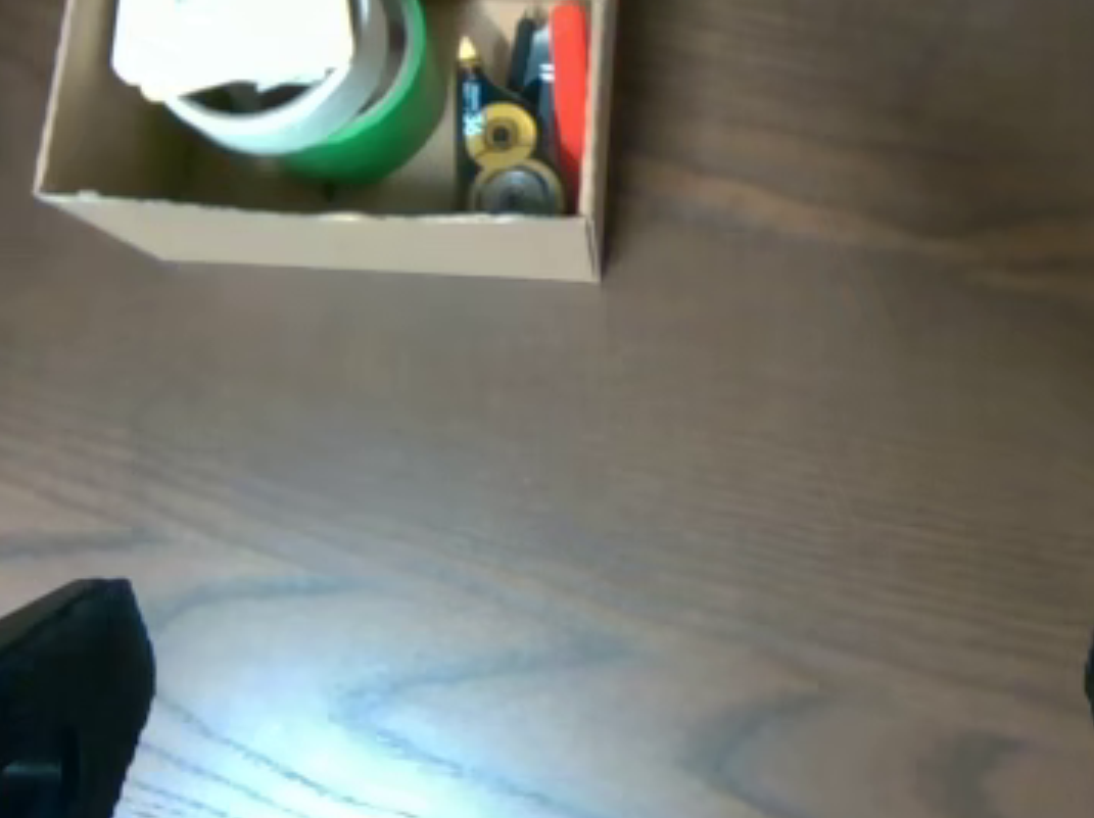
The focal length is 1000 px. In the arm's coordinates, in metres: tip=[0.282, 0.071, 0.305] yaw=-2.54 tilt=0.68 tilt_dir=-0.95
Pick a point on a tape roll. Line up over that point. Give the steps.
Tape roll: pixel (504, 142)
Going straight down, the gripper lands at: (626, 568)
Gap right in the picture ≈ -0.050 m
Gap up in the picture ≈ 0.168 m
Picture right, in the arm's axes = (cos(yaw), sin(yaw)) = (cos(-2.54), sin(-2.54)) = (-0.824, -0.566)
Picture up, in the arm's axes = (-sin(yaw), cos(yaw)) = (0.566, -0.824)
Move = gap right × picture right + gap up × picture up = -0.050 × (-0.824, -0.566) + 0.168 × (0.566, -0.824) = (0.136, -0.110) m
Target = tip + move = (0.282, 0.071) + (0.136, -0.110) = (0.418, -0.039) m
Distance to move = √(0.136² + (-0.110)²) = 0.175 m
Lined up to begin with (within 0.02 m)? 0.175 ≥ 0.02, so no
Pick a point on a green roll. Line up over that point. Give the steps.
Green roll: pixel (372, 145)
Going straight down, the gripper lands at: (626, 568)
Gap right in the picture ≈ -0.103 m
Gap up in the picture ≈ 0.166 m
Picture right, in the arm's axes = (cos(yaw), sin(yaw)) = (cos(-2.54), sin(-2.54)) = (-0.824, -0.566)
Picture up, in the arm's axes = (-sin(yaw), cos(yaw)) = (0.566, -0.824)
Move = gap right × picture right + gap up × picture up = -0.103 × (-0.824, -0.566) + 0.166 × (0.566, -0.824) = (0.179, -0.078) m
Target = tip + move = (0.282, 0.071) + (0.179, -0.078) = (0.461, -0.007) m
Distance to move = √(0.179² + (-0.078)²) = 0.195 m
Lined up to begin with (within 0.02 m)? 0.195 ≥ 0.02, so no
